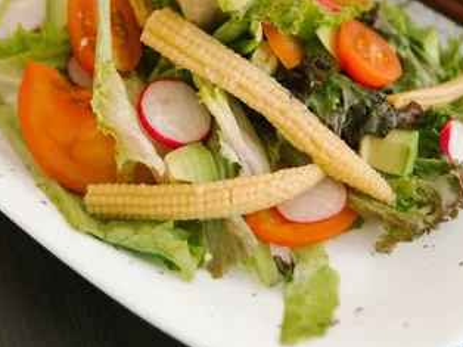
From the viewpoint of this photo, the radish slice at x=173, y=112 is 45.8 cm away.
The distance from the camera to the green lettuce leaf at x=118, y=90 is 45.2 cm.
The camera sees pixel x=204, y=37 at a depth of 46.0 cm.
